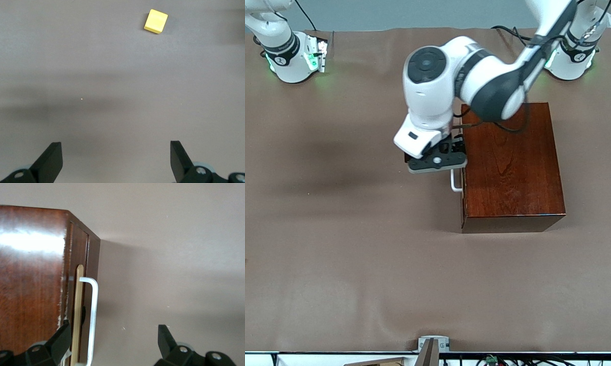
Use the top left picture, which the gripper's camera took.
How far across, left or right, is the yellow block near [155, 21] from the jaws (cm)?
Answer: 8.9 cm right
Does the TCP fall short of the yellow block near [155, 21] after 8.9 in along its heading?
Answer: Yes
